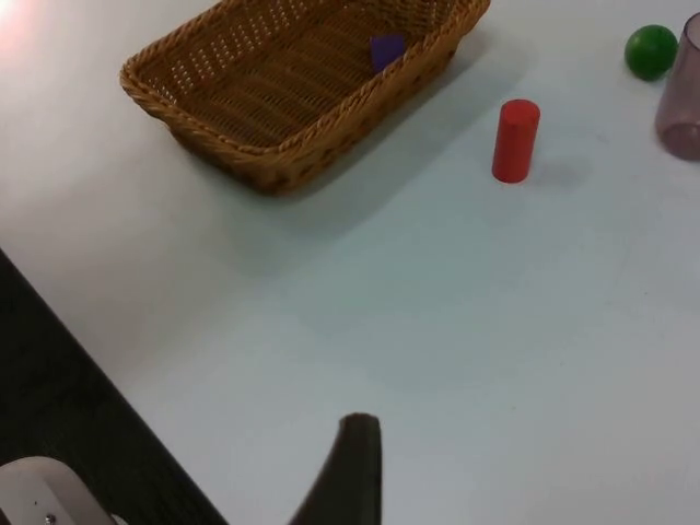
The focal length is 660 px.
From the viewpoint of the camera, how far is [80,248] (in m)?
0.523

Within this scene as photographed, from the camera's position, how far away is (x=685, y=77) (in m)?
0.485

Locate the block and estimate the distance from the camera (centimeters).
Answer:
[386,50], 59.4 centimeters

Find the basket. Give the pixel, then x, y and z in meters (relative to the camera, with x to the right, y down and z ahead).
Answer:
[208,137], at (-0.102, -0.105, 0.487)

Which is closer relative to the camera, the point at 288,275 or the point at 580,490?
the point at 580,490

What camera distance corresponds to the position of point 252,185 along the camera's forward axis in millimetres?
545

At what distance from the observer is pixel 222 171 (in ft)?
1.855

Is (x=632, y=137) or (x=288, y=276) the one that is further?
(x=632, y=137)

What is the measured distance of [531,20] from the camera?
2.191 ft

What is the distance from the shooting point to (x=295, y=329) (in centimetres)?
46.3

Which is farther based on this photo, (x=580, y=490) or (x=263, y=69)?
(x=263, y=69)

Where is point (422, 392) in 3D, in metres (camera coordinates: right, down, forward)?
(0.047, 0.071, 0.427)

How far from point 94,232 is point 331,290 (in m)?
0.201

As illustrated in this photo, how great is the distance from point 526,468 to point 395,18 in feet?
1.507

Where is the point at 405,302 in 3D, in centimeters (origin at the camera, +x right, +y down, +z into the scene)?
(4.0, 1.5, 47.0)

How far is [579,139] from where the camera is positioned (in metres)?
0.559

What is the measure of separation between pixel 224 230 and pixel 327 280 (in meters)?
0.099

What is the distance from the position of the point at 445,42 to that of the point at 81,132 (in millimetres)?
333

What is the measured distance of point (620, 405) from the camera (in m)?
0.412
